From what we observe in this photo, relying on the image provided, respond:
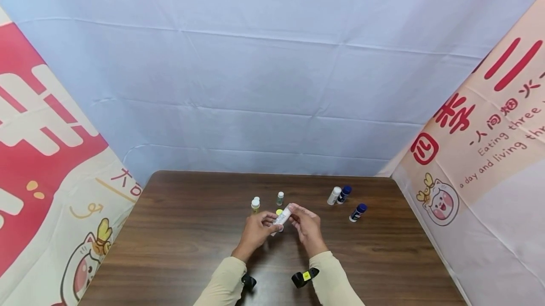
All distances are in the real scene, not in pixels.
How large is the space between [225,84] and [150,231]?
576 millimetres

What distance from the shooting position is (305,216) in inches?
20.87

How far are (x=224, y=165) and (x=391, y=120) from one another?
596mm

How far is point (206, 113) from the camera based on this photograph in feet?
1.983

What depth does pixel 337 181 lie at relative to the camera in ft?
2.796

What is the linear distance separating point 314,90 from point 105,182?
0.707 m

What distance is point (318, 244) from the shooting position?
18.78 inches

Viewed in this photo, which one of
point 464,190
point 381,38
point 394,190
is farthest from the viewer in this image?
point 394,190

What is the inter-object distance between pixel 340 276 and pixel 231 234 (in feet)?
1.187

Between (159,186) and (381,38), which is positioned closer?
(381,38)

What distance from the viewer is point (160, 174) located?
837 millimetres

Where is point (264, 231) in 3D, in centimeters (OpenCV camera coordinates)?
(-0.9, 22.3, 51.7)

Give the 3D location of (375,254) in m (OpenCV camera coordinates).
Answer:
(0.331, 0.346, 0.621)

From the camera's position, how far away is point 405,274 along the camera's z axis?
57.9 centimetres

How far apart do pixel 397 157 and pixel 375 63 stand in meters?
0.447

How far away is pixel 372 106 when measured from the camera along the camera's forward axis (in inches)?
22.38

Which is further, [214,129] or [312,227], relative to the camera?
[214,129]

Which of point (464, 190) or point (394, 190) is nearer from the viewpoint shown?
point (464, 190)

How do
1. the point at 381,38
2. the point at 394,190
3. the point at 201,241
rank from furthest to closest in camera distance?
the point at 394,190
the point at 201,241
the point at 381,38

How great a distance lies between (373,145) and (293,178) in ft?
1.102

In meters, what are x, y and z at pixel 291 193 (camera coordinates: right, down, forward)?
(0.091, 0.177, 0.783)

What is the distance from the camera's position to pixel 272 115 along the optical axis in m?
0.603

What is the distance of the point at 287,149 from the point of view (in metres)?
0.718
